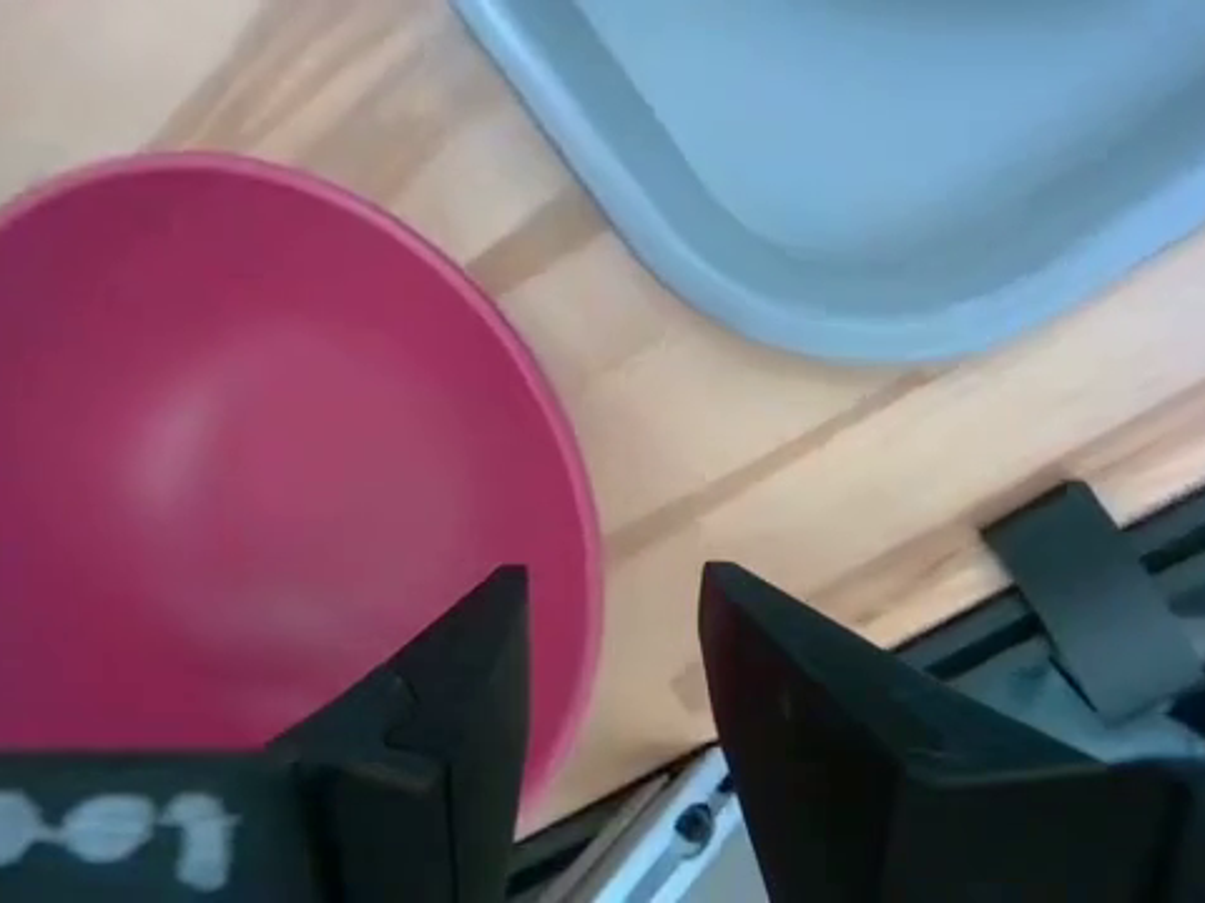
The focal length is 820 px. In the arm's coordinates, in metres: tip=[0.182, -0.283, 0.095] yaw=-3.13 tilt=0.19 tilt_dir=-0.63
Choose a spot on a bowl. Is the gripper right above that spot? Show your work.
Bowl: pixel (194, 477)
Going straight down, the gripper lands at: (654, 437)
Offset right in the picture ≈ -0.134 m
Offset up in the picture ≈ -0.016 m
Picture right, in the arm's axes = (cos(yaw), sin(yaw)) = (cos(-3.13), sin(-3.13)) = (-1.000, -0.012)
Picture up, in the arm's axes = (-sin(yaw), cos(yaw)) = (0.012, -1.000)
Move = offset right × picture right + offset up × picture up = -0.134 × (-1.000, -0.012) + (-0.016) × (0.012, -1.000) = (0.134, 0.018) m
Goal = tip + move = (0.182, -0.283) + (0.134, 0.018) = (0.316, -0.265) m
Length of the move = √(0.134² + 0.018²) = 0.135 m
Lined up (within 0.02 m)? 0.135 ≥ 0.02, so no
